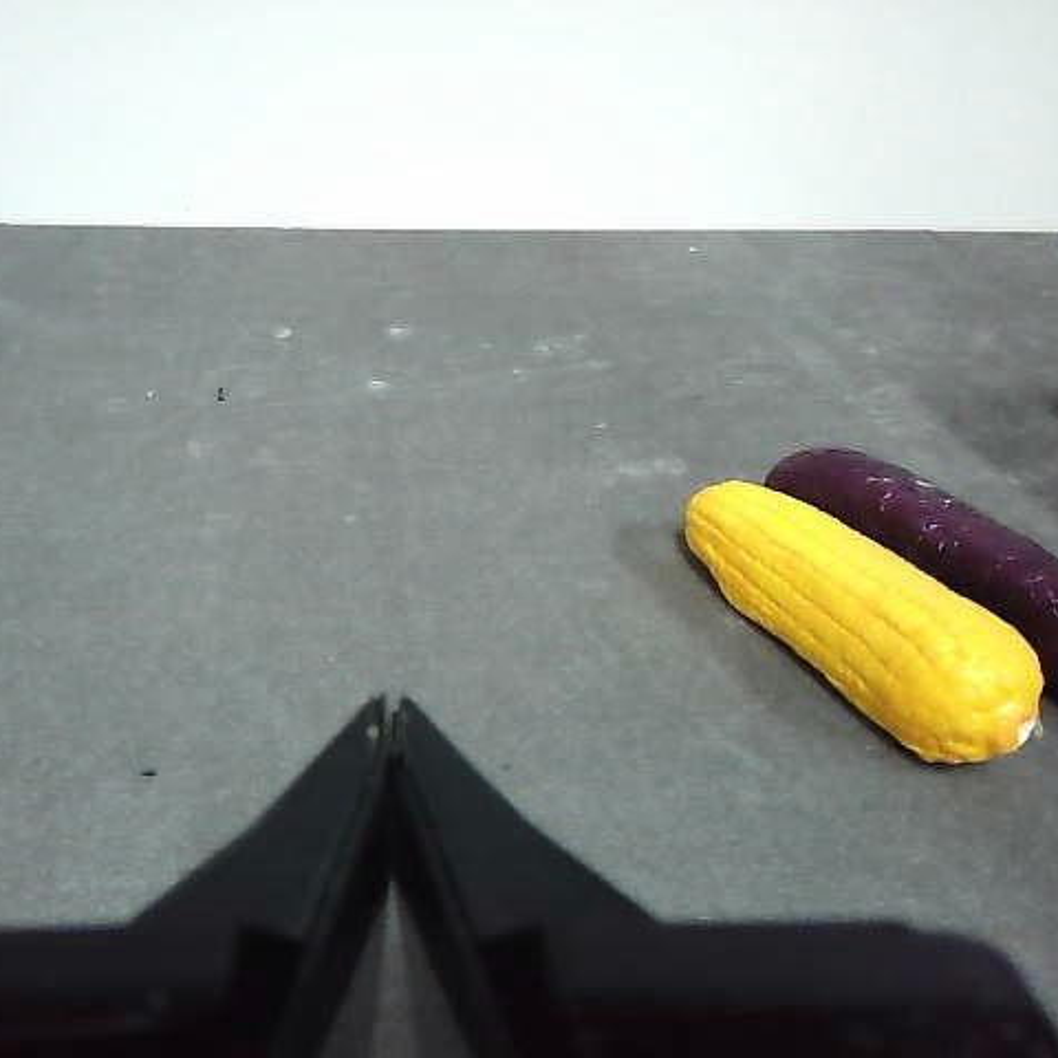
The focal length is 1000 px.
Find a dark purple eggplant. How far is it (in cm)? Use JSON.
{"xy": [977, 556], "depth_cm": 32.3}
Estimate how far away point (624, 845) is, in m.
0.260
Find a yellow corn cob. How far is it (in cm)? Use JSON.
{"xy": [918, 655], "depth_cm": 28.1}
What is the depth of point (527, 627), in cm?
33.6
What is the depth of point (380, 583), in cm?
35.5
